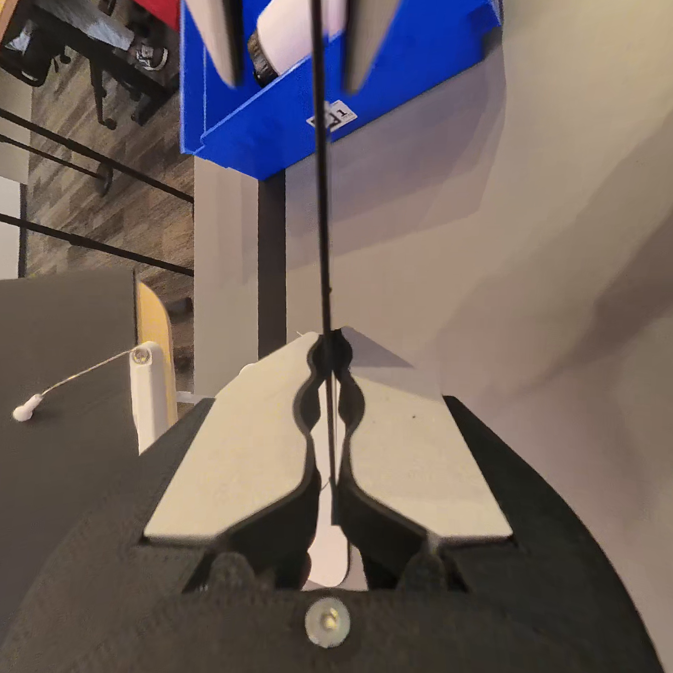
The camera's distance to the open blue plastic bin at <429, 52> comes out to 0.305 m.
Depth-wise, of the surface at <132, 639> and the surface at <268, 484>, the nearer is the surface at <132, 639>.
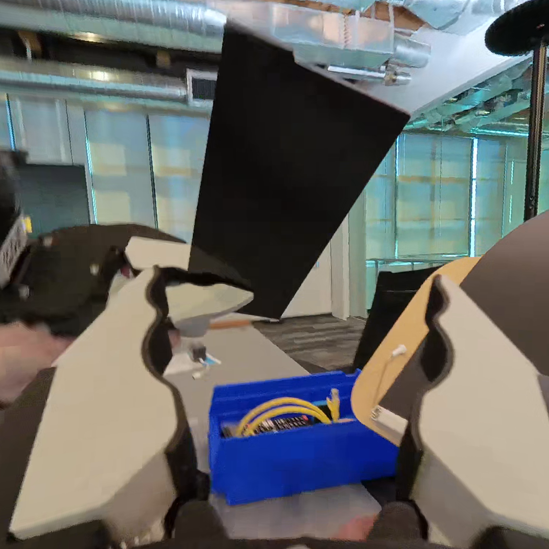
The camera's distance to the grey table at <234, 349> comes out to 1.556 m.
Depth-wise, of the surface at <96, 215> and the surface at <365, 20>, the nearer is the surface at <365, 20>.
